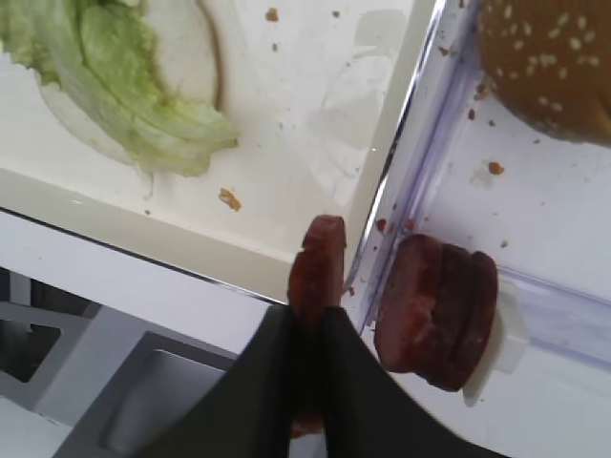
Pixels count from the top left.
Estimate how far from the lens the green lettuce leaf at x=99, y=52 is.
19.0 centimetres
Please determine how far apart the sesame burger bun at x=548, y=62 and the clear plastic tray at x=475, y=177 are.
9.7 centimetres
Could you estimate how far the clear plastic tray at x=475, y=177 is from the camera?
21.1 centimetres
